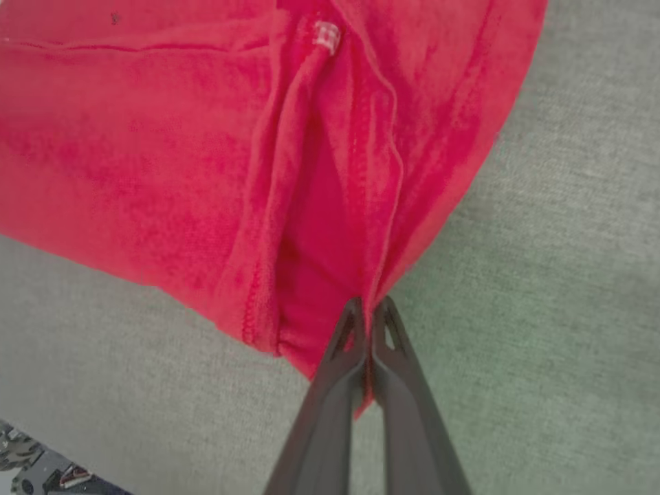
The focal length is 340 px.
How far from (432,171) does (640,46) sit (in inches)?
3.06

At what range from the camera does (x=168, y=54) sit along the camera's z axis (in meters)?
0.13

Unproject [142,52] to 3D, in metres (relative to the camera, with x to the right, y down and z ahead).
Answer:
(-0.072, -0.075, 0.133)

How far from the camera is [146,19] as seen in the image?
133 mm

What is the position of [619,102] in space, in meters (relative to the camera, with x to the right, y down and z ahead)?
(0.091, -0.046, 0.097)

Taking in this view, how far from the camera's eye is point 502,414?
11.0 cm

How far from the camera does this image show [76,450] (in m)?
0.18

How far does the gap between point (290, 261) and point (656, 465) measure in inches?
5.48

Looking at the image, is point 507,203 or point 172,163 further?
point 172,163

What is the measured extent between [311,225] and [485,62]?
0.247 feet

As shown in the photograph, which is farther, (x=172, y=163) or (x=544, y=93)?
(x=172, y=163)

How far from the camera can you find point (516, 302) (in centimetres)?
10.7

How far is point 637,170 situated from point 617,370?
2.53 inches

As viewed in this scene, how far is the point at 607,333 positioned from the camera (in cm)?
10.0

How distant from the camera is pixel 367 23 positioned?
105 millimetres

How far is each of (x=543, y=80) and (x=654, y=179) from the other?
4.7cm

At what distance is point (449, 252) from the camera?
11.2 cm

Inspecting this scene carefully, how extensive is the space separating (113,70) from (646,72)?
19.0cm

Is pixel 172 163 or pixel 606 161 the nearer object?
pixel 606 161

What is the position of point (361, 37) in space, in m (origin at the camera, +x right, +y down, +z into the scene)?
(0.010, -0.066, 0.105)

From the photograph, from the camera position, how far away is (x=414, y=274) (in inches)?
4.56
